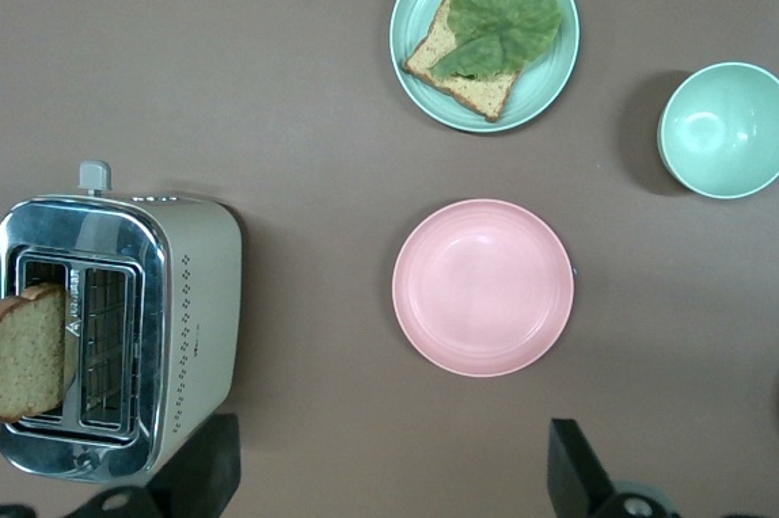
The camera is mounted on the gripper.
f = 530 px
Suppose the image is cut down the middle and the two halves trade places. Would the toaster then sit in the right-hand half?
yes
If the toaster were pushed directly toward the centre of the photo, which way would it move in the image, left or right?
right
